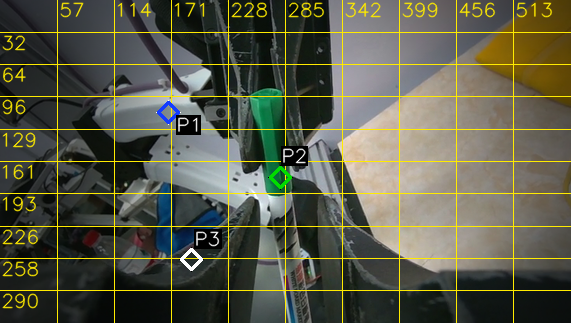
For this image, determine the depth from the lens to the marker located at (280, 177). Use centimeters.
I'd say 13.2 cm.
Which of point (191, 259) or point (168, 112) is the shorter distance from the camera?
Closer: point (191, 259)
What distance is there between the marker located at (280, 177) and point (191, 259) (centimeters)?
Roughly 5.8 cm.
